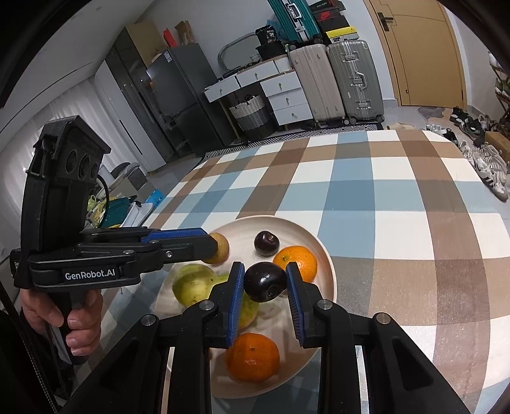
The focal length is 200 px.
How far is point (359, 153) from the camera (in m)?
0.296
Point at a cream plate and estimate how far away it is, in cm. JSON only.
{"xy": [273, 322], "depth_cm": 15.7}
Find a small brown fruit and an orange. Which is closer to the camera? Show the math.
Small brown fruit: at (223, 249), depth: about 16.9 cm
Orange: at (252, 360), depth: about 11.0 cm
Depths: 11.0 < 16.9
Answer: orange
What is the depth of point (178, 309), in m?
0.199
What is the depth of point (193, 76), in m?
1.568
